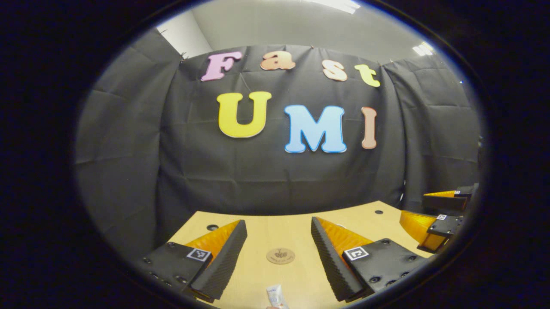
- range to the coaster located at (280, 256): 39.8 centimeters
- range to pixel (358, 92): 85.7 centimeters
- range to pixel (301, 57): 78.3 centimeters
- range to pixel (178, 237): 39.4 centimeters
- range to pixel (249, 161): 86.3 centimeters
